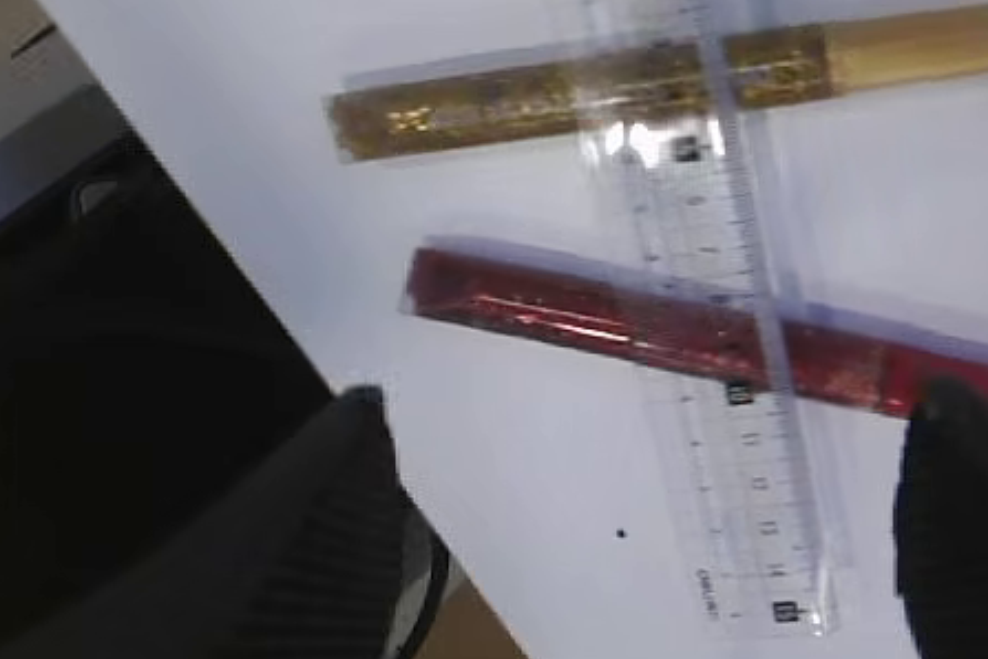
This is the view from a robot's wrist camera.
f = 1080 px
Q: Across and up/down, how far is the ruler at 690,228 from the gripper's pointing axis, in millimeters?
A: Move the gripper 11 millimeters to the right and 21 millimeters down.
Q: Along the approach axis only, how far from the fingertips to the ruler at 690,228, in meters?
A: 0.086 meters more.
